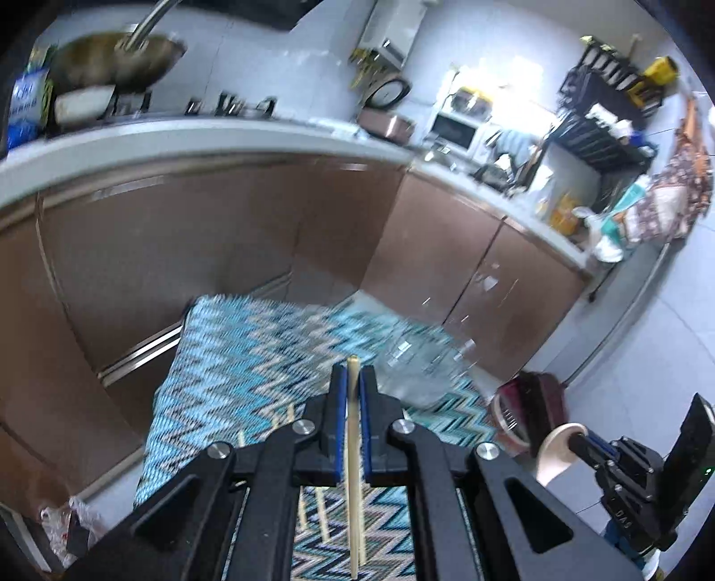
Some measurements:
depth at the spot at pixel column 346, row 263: 1.067 meters
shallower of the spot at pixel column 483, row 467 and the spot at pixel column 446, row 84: The spot at pixel column 483, row 467
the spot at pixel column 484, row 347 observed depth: 1.166 meters
